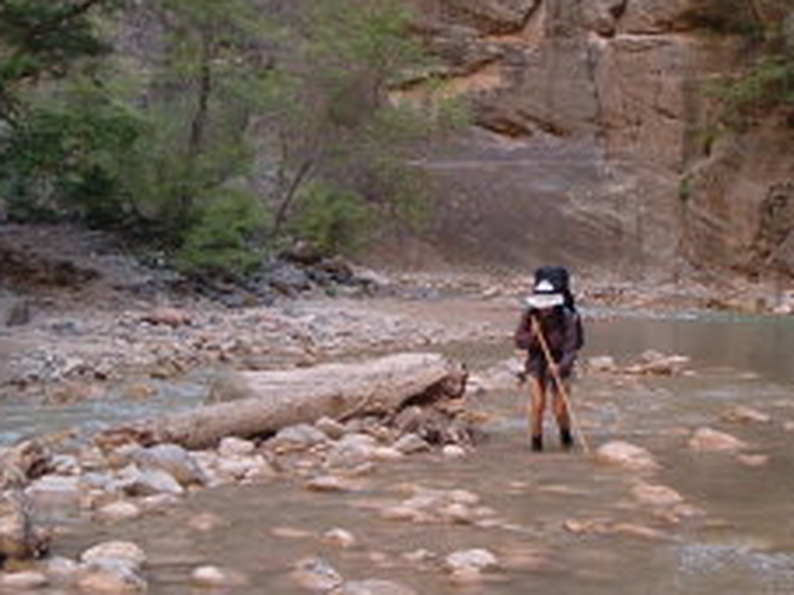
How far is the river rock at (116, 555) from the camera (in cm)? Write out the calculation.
Edge pixels: (82, 551), (146, 557)
True size ≈ 27.8 cm
Apparent size = √((146 − 82)² + (557 − 551)²) = 64 px
Focal length ≈ 1450 px
Distance from the camera = focal length × true size ÷ apparent size = 1450 × 27.8 ÷ 64 = 629.8 cm
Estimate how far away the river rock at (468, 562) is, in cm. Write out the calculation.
Edge pixels: (444, 561), (499, 559)
True size ≈ 24.2 cm
Apparent size = √((499 − 444)² + (561 − 559)²) = 55 px
Distance from the camera = focal length × true size ÷ apparent size = 1450 × 24.2 ÷ 55 = 638.0 cm
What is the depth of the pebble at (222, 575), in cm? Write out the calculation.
Edge pixels: (190, 574), (247, 579)
True size ≈ 24.1 cm
Apparent size = √((247 − 190)² + (579 − 574)²) = 57 px
Distance from the camera = focal length × true size ÷ apparent size = 1450 × 24.1 ÷ 57 = 613.1 cm
